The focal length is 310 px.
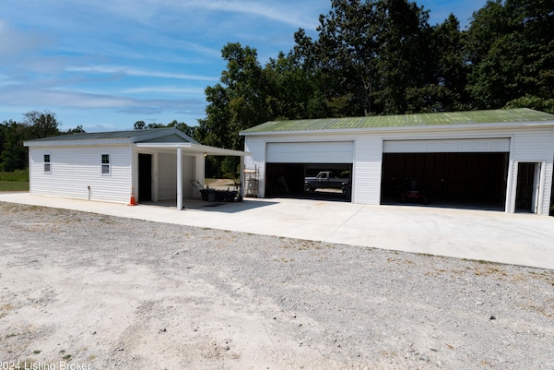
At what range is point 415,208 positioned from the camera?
13143 mm

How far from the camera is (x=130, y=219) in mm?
9739

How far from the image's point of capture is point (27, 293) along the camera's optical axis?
157 inches

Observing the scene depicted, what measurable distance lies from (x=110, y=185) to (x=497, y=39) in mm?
30648

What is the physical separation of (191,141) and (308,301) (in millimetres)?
14974

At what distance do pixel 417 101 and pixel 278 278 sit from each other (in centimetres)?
2736

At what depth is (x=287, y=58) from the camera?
33.8 metres

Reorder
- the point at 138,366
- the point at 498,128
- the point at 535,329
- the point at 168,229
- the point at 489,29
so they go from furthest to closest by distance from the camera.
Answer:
the point at 489,29 > the point at 498,128 > the point at 168,229 > the point at 535,329 > the point at 138,366

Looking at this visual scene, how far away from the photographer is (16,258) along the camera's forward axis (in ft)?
17.8

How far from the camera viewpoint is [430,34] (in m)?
29.9

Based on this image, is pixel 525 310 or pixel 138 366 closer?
pixel 138 366

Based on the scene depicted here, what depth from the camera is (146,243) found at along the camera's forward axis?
22.3 ft

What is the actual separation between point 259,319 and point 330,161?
12.4 metres

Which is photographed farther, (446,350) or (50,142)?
(50,142)

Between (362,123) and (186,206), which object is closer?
(186,206)

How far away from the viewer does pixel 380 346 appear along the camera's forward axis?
2.92m

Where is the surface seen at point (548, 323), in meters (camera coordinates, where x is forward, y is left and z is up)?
(3.42, -3.10, -1.57)

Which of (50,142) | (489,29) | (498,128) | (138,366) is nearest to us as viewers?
(138,366)

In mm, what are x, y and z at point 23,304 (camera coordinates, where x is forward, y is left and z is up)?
(3669, 3001, -1420)

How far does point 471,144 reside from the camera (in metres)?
12.8

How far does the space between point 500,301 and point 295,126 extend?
45.3 feet

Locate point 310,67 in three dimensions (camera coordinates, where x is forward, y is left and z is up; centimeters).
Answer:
(3396, -370, 1299)

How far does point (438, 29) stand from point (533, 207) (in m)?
24.8
